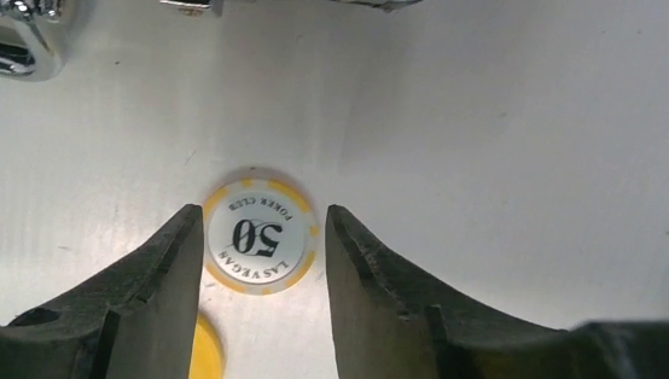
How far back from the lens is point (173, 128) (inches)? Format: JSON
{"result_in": 6.3}

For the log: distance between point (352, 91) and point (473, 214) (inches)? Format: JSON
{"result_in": 2.2}

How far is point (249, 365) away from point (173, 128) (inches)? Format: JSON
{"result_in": 3.4}

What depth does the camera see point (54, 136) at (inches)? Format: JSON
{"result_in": 6.2}

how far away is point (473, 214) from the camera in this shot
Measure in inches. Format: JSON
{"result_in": 6.8}

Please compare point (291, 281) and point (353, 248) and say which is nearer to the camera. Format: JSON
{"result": "point (353, 248)"}

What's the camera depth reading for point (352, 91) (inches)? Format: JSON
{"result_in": 6.3}

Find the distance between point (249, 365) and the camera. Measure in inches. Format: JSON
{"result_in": 7.2}

